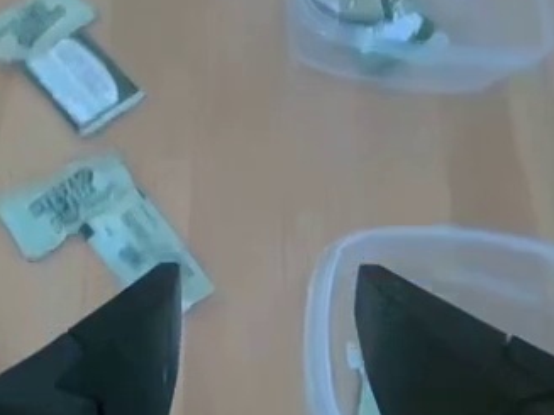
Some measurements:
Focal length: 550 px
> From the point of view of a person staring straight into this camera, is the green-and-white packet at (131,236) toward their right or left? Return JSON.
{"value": "right"}
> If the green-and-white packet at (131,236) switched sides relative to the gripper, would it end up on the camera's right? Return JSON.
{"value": "yes"}
